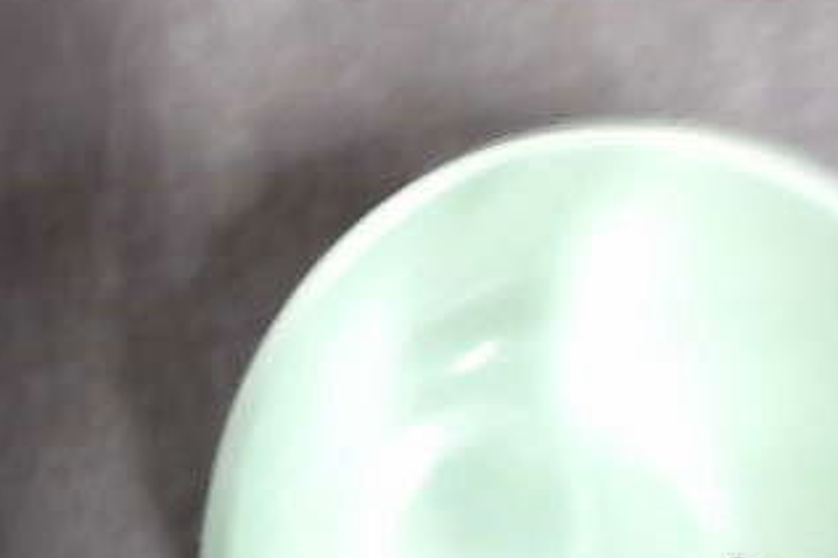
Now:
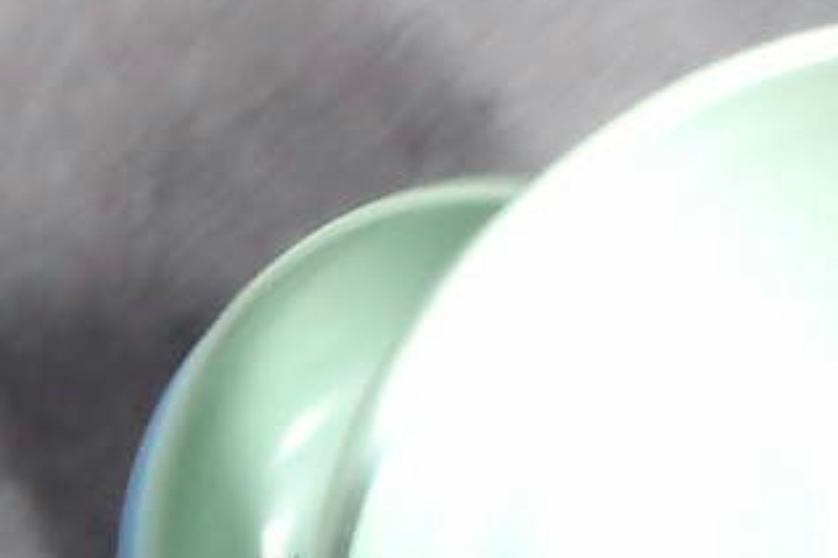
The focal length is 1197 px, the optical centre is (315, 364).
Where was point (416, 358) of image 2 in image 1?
moved
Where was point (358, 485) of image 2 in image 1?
moved
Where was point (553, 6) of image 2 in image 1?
out of view
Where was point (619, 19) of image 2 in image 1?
out of view
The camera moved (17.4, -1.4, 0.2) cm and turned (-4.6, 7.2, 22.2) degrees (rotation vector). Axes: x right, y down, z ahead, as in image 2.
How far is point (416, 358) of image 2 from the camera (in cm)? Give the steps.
In image 1: it moved, so can't triangulate
Depth by eye ≈ 12.3 cm
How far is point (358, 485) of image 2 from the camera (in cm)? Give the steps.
In image 1: it moved, so can't triangulate
Depth by eye ≈ 11.8 cm
